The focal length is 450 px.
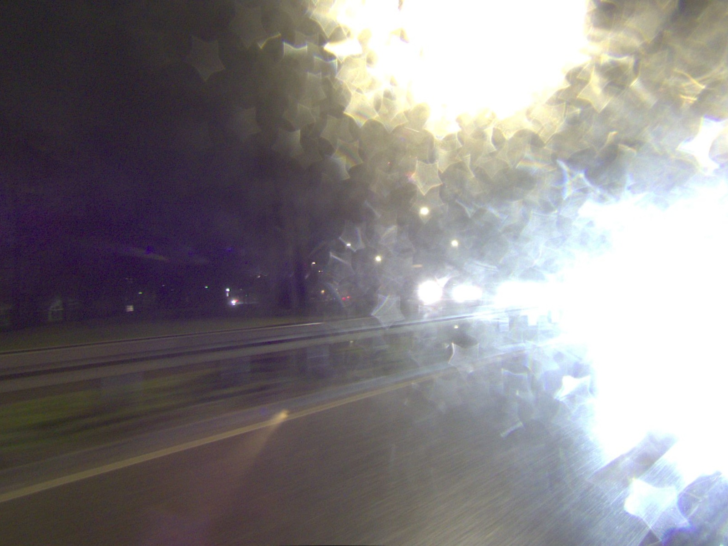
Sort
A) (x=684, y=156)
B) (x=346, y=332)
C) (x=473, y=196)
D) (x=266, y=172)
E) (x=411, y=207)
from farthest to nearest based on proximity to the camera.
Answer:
1. (x=684, y=156)
2. (x=266, y=172)
3. (x=473, y=196)
4. (x=411, y=207)
5. (x=346, y=332)

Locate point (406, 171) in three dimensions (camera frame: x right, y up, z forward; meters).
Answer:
(0.79, 1.85, 8.58)

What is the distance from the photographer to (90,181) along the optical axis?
7115cm

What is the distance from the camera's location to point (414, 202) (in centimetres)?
839

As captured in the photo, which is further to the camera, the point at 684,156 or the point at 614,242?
the point at 684,156

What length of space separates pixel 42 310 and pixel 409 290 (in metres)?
46.0

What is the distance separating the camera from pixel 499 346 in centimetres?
858

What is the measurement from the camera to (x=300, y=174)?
22986mm

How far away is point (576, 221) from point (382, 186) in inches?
2282

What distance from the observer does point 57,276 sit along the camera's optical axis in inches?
1794

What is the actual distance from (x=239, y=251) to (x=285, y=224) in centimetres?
5570

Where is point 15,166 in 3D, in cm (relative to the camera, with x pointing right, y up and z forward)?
(-4406, 1297, 5415)

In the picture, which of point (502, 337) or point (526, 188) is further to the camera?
point (526, 188)

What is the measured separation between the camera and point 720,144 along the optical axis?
65.3 m

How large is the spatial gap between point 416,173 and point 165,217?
61.2m

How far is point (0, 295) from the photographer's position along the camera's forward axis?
40.9 meters

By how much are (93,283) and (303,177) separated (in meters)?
39.1

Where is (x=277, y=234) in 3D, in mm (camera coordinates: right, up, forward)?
(-3977, 1727, 20478)

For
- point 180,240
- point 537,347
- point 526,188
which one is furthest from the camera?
point 526,188

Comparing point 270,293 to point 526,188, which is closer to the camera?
point 270,293

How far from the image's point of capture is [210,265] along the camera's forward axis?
67215mm

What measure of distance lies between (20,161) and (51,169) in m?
8.80

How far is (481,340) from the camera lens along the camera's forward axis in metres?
8.84
